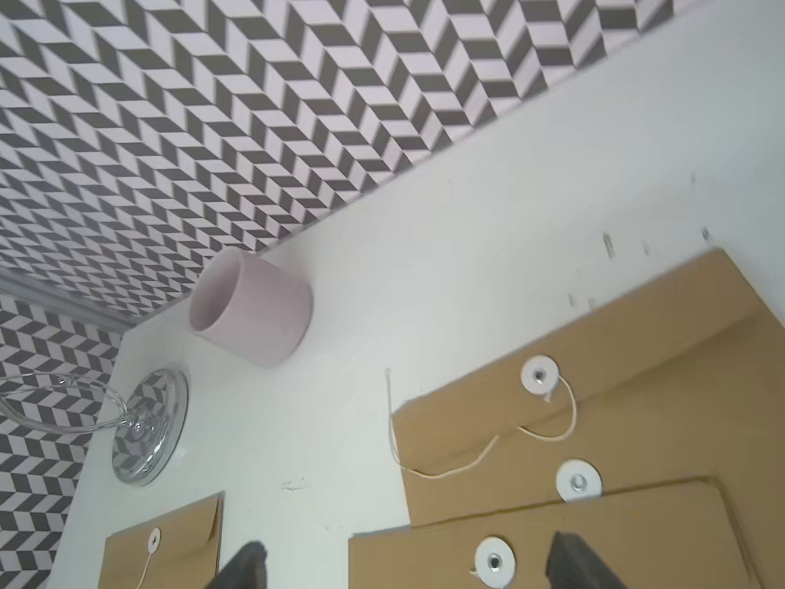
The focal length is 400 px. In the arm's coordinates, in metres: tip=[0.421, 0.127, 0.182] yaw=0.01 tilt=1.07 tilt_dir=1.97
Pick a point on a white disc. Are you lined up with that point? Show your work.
White disc: pixel (495, 562)
Spot straight below the gripper: (565, 555)
Gap right in the picture ≈ -0.039 m
Gap up in the picture ≈ -0.004 m
Picture right, in the arm's axes = (cos(yaw), sin(yaw)) = (cos(0.01), sin(0.01)) = (1.000, 0.010)
Picture up, in the arm's axes = (-sin(yaw), cos(yaw)) = (-0.010, 1.000)
Move = gap right × picture right + gap up × picture up = -0.039 × (1.000, 0.010) + (-0.004) × (-0.010, 1.000) = (-0.039, -0.004) m
New position = tip + move = (0.421, 0.127) + (-0.039, -0.004) = (0.382, 0.123) m
Distance to move = √((-0.039)² + (-0.004)²) = 0.039 m
Lined up (within 0.02 m)? 0.039 ≥ 0.02, so no
